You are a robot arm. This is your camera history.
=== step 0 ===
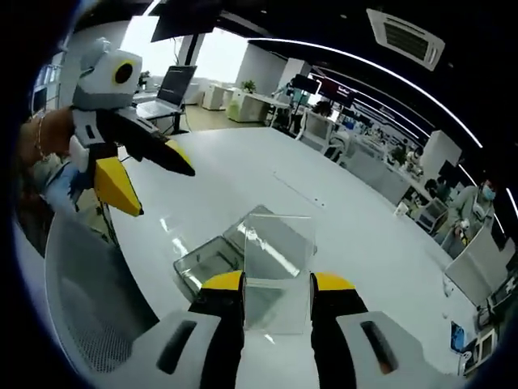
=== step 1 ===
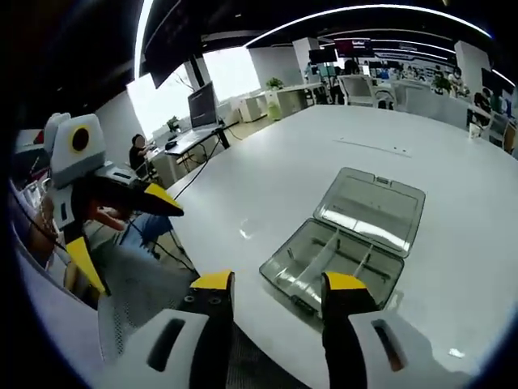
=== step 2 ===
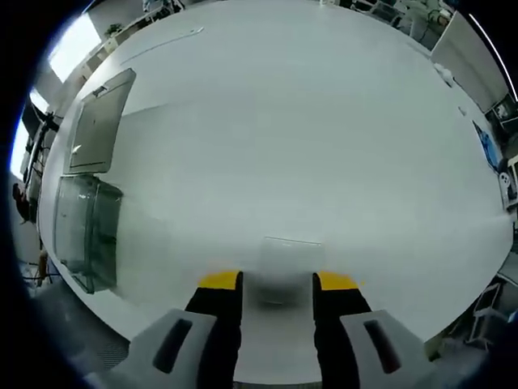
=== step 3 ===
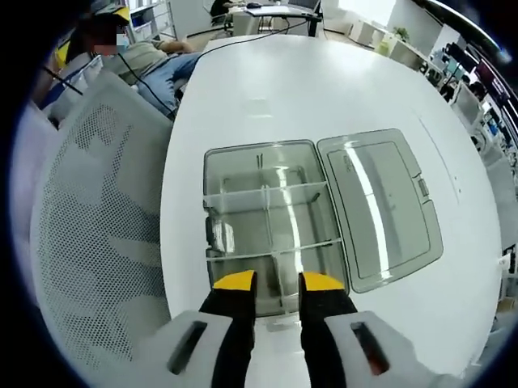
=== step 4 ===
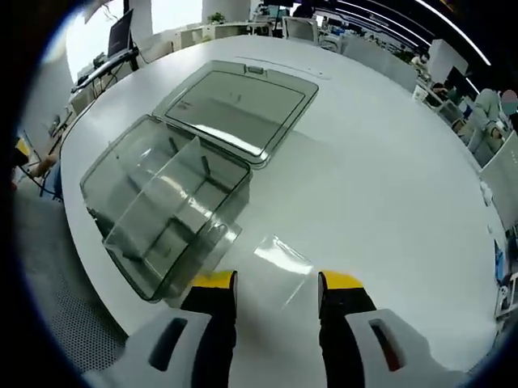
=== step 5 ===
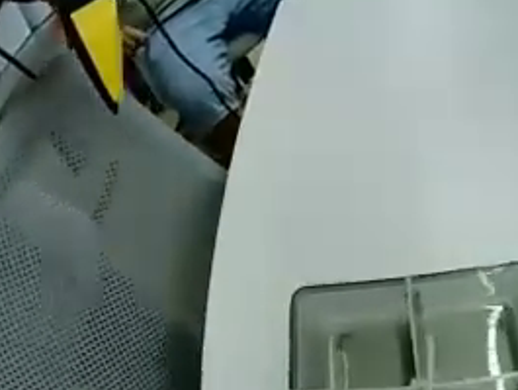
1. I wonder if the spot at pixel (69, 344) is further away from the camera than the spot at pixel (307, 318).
Yes
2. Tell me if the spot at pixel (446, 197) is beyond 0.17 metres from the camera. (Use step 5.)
Yes
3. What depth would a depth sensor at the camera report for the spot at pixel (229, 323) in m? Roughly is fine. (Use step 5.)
0.26 metres
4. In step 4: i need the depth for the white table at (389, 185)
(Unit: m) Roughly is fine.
0.19 metres
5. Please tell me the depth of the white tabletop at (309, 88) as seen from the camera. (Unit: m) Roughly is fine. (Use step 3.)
0.28 metres
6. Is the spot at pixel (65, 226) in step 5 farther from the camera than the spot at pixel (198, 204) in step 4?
Yes
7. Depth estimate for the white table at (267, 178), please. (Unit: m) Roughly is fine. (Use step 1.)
0.48 metres
